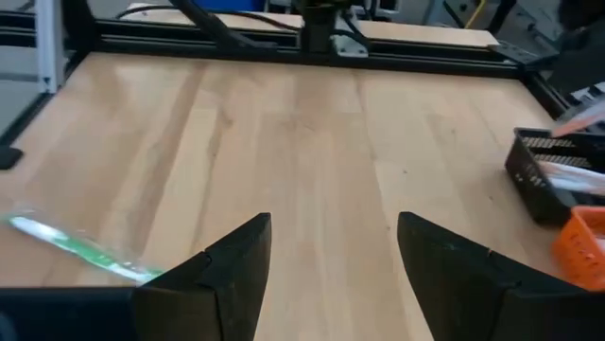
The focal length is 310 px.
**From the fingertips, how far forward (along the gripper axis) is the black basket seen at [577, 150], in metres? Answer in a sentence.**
The black basket seen at [577, 150] lies ahead of the gripper tips, along the gripper axis, by 0.259 metres.

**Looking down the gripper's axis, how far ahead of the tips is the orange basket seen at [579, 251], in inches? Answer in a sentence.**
Along the gripper's pointing direction, the orange basket seen at [579, 251] lies ahead of the fingertips by 5.4 inches.

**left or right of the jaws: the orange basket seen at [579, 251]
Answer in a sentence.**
To reach the orange basket seen at [579, 251], the hand has to go right.

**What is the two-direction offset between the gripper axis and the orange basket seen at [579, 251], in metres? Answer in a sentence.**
In the end effector's frame, pointing the fingers straight at the orange basket seen at [579, 251] calls for a shift of 0.240 metres right and 0.109 metres down.

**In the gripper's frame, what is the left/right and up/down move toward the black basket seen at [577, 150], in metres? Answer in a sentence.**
In the tool frame, pointing the fingers straight at the black basket seen at [577, 150] calls for a shift of 0.322 metres right and 0.049 metres down.

